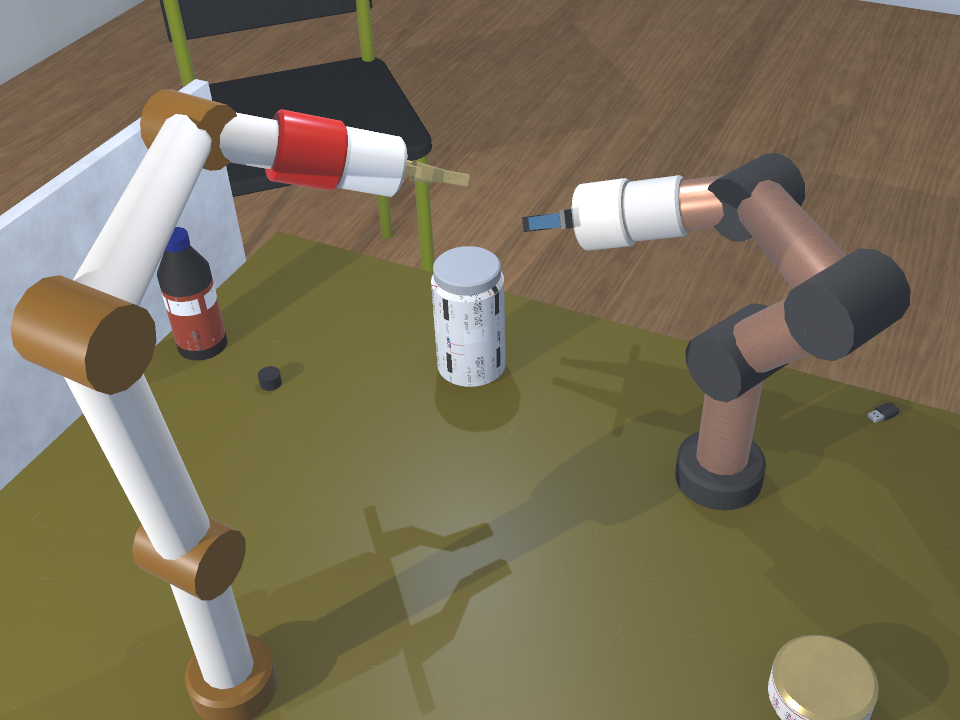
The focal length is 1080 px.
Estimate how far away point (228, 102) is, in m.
2.195
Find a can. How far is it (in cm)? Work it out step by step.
Pixel: (822, 681)
Edge pixels: (770, 677), (876, 677)
Span in pixels = 876 - 770 = 106 px
Physical span ~ 8.6 cm
Depth = focal length * physical span / span in pixels = 1080 * 8.6 / 106 = 87.6 cm
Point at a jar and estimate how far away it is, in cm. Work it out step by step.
Pixel: (469, 316)
Edge pixels: (466, 246), (471, 386)
Span in pixels = sqrt((471 - 466)**2 + (386 - 246)**2) = 140 px
Physical span ~ 15.8 cm
Depth = focal length * physical span / span in pixels = 1080 * 15.8 / 140 = 121.9 cm
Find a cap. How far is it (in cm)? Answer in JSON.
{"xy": [269, 378], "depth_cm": 122.4}
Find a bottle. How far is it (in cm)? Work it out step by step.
Pixel: (191, 299)
Edge pixels: (164, 300), (214, 287)
Span in pixels = sqrt((214 - 164)**2 + (300 - 287)**2) = 52 px
Physical span ~ 5.7 cm
Depth = focal length * physical span / span in pixels = 1080 * 5.7 / 52 = 118.4 cm
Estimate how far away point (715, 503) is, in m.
1.068
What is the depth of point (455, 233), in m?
2.627
